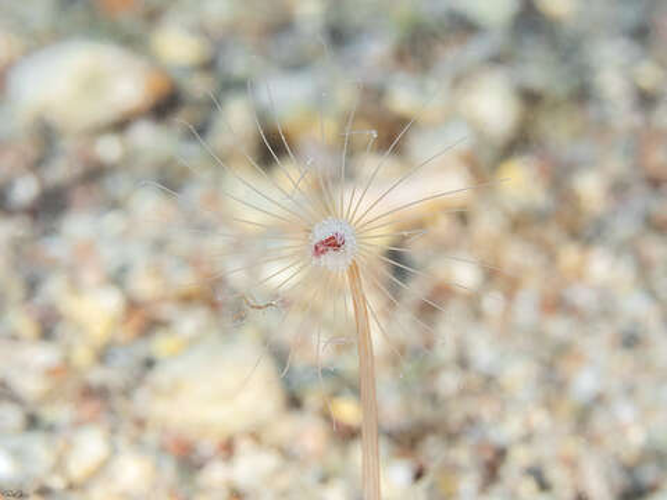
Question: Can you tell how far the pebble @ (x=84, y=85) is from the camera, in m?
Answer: 0.116 metres.

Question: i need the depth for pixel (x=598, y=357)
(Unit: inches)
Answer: 4.2 inches.

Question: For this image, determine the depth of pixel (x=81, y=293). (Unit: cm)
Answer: 10.4 centimetres.

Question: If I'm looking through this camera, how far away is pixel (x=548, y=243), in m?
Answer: 0.114 metres.

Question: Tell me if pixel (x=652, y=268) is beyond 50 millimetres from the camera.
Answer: Yes.

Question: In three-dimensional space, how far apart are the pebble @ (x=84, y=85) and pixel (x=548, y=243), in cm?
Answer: 5.6 centimetres.

